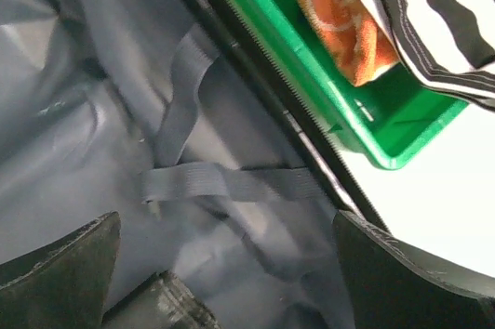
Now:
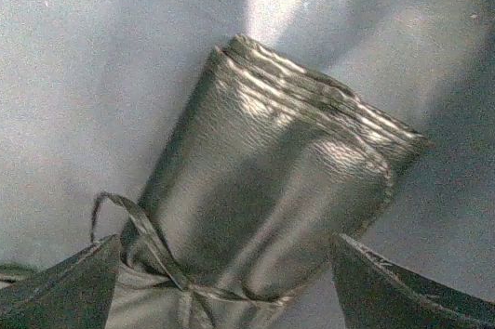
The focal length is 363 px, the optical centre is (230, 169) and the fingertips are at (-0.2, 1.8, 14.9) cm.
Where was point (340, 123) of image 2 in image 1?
out of view
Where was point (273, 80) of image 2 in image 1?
[177, 296]
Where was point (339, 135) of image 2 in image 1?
out of view
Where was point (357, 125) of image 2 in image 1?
out of view
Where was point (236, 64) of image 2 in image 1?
[163, 283]
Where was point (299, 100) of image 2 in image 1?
[185, 311]
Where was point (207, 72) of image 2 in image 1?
[148, 282]
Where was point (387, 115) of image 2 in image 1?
out of view
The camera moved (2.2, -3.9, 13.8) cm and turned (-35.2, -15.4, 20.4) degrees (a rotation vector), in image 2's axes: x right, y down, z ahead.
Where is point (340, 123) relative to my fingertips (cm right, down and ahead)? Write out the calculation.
Same point in image 1: out of view, so can't triangulate
Depth: about 15.4 cm
Right of the camera = (x - centre x) * depth / focal length = (340 - 230) * 15.4 / 363 = 4.7 cm
Down from the camera = (y - centre y) * depth / focal length = (123 - 169) * 15.4 / 363 = -2.0 cm
Offset = (right, down, depth) - fingertips = (4.7, -2.0, 15.4) - (-0.2, 1.8, 14.9) = (4.9, -3.8, 0.5) cm
Between the fingers? no
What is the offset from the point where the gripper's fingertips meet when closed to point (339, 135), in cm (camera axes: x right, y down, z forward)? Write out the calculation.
Same point in image 1: out of view, so can't triangulate
Depth: about 15.4 cm
Right of the camera = (x - centre x) * depth / focal length = (339 - 230) * 15.4 / 363 = 4.6 cm
Down from the camera = (y - centre y) * depth / focal length = (135 - 169) * 15.4 / 363 = -1.4 cm
Offset = (right, down, depth) - fingertips = (4.6, -1.4, 15.4) - (-0.2, 1.8, 14.9) = (4.8, -3.2, 0.5) cm
Between the fingers? no
